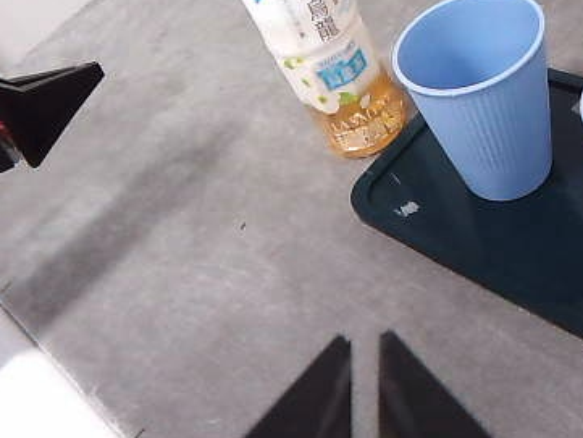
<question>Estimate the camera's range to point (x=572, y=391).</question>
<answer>I'd say 13.8in.</answer>
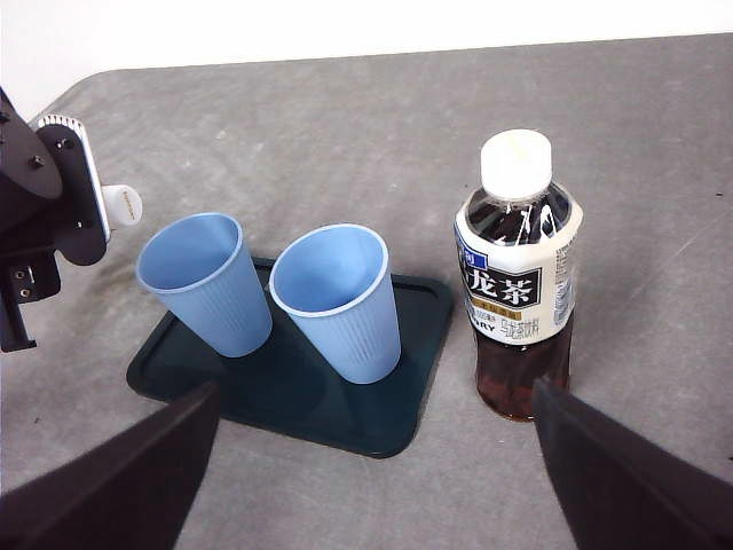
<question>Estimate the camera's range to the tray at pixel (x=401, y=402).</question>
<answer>I'd say 15.0in.</answer>
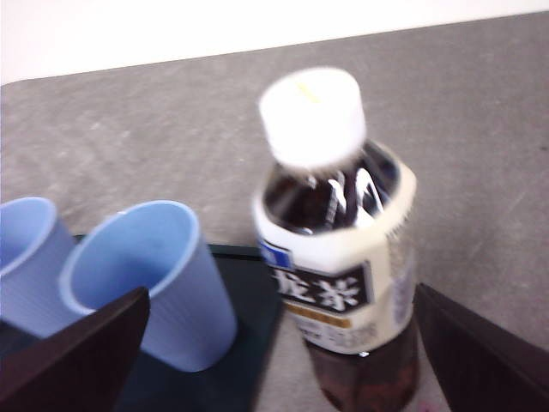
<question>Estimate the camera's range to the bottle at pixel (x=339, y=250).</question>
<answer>I'd say 5.0in.</answer>
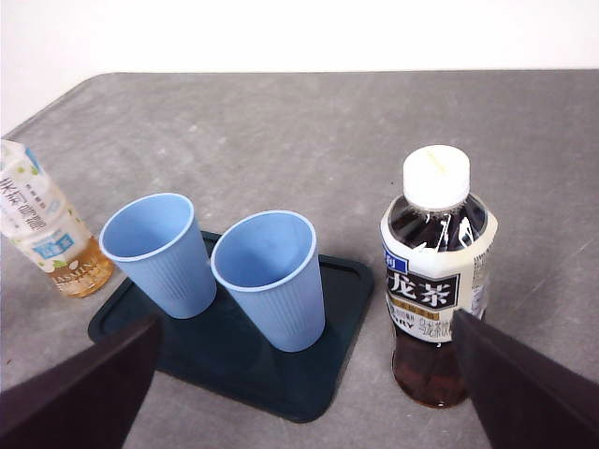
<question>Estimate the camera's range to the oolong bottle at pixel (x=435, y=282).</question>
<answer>I'd say 8.6in.</answer>
